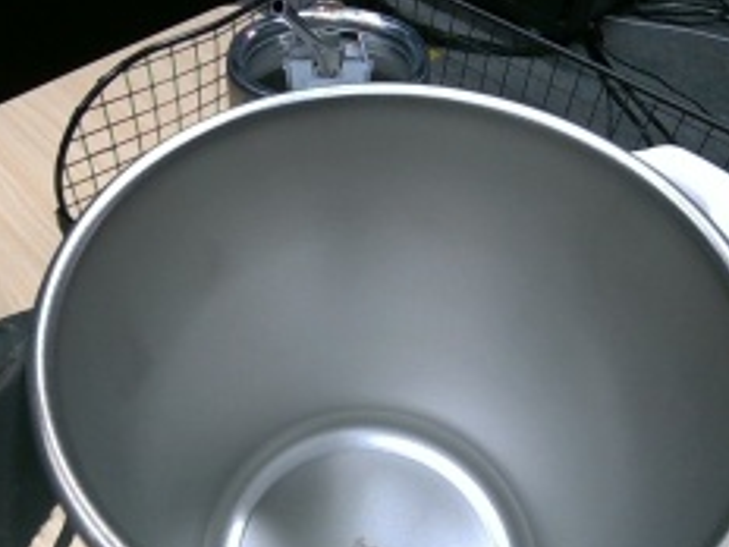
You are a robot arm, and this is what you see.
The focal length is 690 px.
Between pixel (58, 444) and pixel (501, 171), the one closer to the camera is pixel (58, 444).
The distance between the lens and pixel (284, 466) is 12.3 centimetres.
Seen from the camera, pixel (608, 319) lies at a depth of 10.0 centimetres.
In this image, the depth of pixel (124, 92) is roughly 56.9 centimetres.
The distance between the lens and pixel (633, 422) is 9.6 centimetres.
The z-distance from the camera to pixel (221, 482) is 11.3 centimetres.
